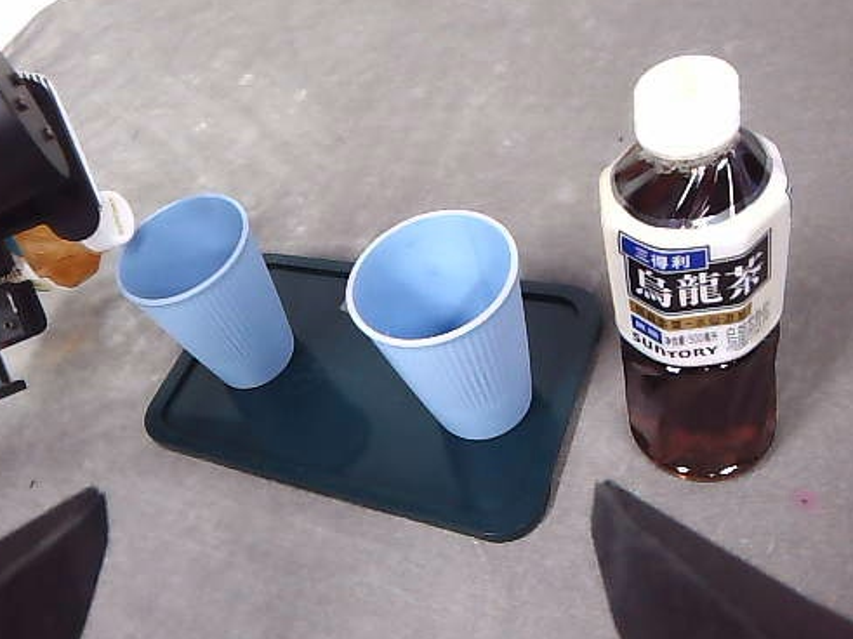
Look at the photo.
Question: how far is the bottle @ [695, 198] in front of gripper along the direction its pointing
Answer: 5.6 in

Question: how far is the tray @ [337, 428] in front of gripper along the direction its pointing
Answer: 11.8 in

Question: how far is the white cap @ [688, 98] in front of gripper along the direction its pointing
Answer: 5.7 in

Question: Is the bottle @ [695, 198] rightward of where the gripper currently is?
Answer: yes

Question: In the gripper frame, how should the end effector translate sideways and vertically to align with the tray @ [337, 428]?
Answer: 0.3 in to the left, then 6.0 in down

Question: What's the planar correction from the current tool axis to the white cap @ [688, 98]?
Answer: 4.0 in to the right, then 1.9 in up

